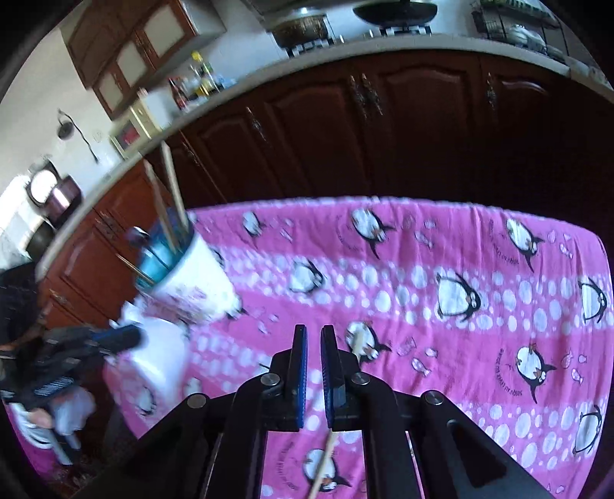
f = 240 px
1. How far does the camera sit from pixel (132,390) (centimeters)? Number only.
28.9
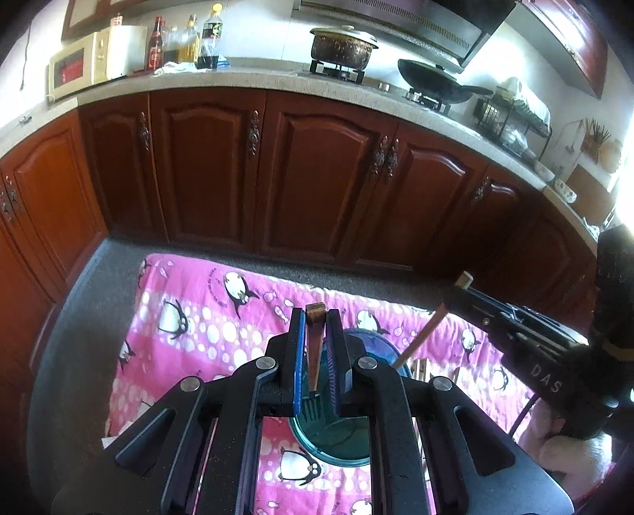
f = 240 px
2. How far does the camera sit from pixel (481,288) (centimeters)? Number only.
110.9
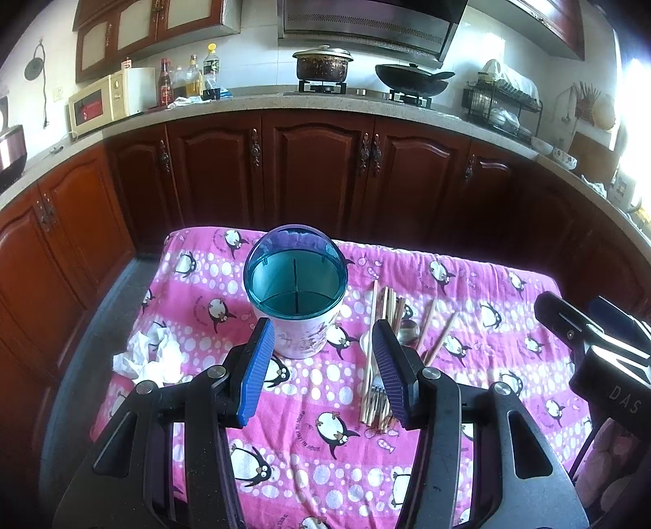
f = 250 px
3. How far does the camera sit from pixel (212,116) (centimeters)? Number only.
73.1
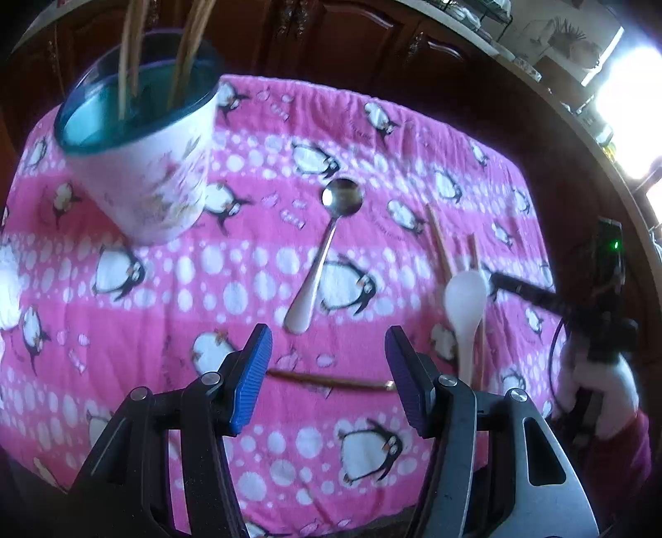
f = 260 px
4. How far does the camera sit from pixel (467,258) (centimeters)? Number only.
27.0
